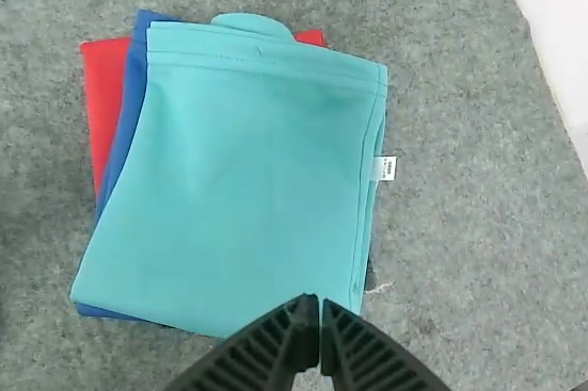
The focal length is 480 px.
[request] Do you know how wide the teal shirt at <238, 212> is? Use a full sentence.
[reply] The teal shirt at <238, 212> is approximately 134 millimeters in width.
[request] In this picture, how far from the camera is the teal shirt at <238, 212>? Use a full sentence.
[reply] The distance from the camera to the teal shirt at <238, 212> is 252 millimeters.
